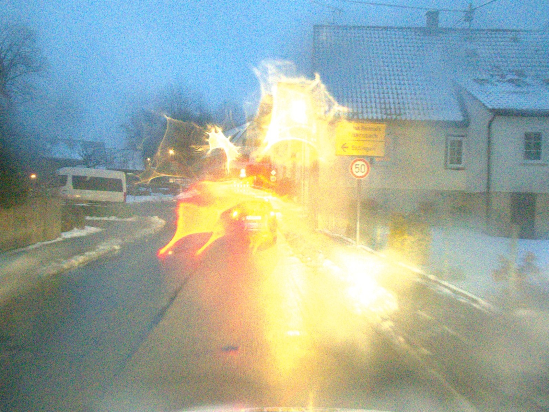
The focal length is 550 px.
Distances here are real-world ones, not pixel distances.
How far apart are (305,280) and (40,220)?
8525 mm

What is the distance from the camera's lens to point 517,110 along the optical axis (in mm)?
21083

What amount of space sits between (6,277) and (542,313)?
28.0ft

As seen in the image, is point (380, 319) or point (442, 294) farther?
point (442, 294)

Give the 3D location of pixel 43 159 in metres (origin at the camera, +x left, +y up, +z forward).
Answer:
(6.86, 1.31, 16.32)

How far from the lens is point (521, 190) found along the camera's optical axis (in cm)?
2127

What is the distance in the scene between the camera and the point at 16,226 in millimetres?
13646

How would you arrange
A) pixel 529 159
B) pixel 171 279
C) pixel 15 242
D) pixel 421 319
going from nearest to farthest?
pixel 421 319, pixel 171 279, pixel 15 242, pixel 529 159

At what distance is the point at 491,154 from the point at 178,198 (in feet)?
136

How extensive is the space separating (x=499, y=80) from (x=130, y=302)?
21970 millimetres

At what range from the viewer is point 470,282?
876 centimetres

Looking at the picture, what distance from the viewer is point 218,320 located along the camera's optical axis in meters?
7.11

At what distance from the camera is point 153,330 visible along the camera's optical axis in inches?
262

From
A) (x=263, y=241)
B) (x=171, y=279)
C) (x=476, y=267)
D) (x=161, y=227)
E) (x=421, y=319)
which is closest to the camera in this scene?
(x=421, y=319)

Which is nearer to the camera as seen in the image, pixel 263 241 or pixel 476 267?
pixel 476 267

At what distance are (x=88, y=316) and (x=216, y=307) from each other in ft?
5.75

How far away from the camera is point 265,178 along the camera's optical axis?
2801 inches

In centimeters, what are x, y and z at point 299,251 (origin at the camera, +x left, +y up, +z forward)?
(-72, -126, 1609)

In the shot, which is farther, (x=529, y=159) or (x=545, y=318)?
(x=529, y=159)

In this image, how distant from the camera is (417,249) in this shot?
11891 millimetres

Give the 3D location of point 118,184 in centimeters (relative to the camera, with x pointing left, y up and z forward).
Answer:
(945, 125, 3334)

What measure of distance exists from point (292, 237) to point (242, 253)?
507 centimetres

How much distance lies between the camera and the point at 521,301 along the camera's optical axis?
746 cm
